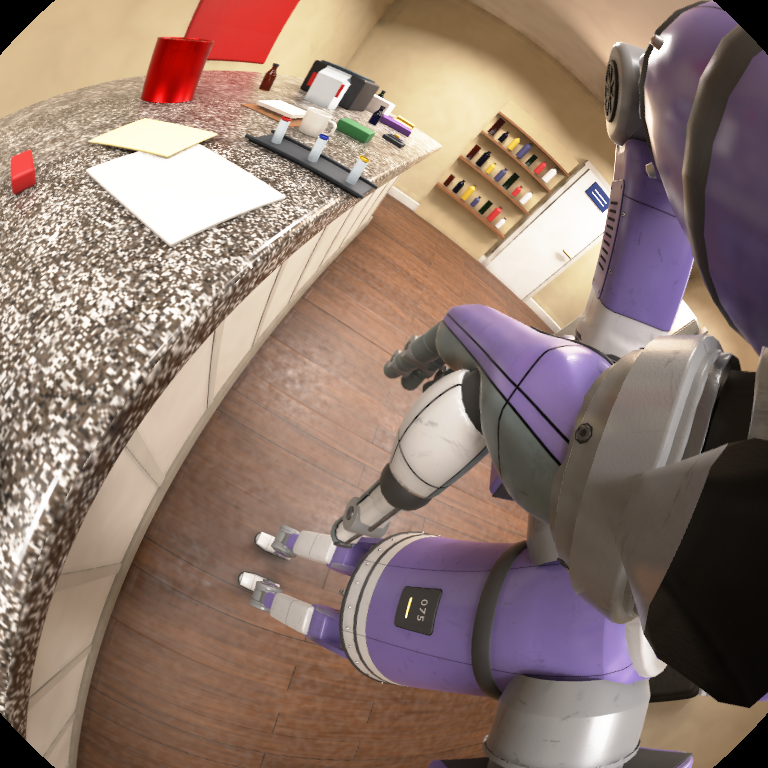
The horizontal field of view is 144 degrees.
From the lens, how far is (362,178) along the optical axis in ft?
2.210

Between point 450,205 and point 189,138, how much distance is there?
12.944 ft

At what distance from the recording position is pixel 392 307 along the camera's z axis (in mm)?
2411

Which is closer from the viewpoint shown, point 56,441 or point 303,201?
point 56,441

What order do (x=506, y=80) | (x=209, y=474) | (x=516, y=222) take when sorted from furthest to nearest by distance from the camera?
(x=516, y=222)
(x=506, y=80)
(x=209, y=474)

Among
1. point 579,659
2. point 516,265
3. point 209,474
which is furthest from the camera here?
point 516,265

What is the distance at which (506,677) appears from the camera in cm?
14.0

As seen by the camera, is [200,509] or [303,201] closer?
[303,201]

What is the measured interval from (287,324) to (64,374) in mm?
1665

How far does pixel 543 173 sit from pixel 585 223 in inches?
35.91

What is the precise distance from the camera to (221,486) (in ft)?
3.827

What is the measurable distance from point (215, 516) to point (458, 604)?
1.228 metres

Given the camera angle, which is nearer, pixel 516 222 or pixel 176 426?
pixel 176 426

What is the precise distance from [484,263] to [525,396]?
4660mm

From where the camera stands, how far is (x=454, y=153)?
3.109 m

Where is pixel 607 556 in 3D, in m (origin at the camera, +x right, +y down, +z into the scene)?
(0.035, 0.027, 0.033)

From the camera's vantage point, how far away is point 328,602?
114.2 centimetres

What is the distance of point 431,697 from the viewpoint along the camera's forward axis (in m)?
1.041

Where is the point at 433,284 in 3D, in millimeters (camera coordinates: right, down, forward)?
(506, -1017, 2977)

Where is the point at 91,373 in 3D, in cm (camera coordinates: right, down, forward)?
(-28.2, -1.0, 19.7)

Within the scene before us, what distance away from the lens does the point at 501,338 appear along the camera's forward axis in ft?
0.282

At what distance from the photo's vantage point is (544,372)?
6.4 cm

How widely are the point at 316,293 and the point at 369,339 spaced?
49.8 cm
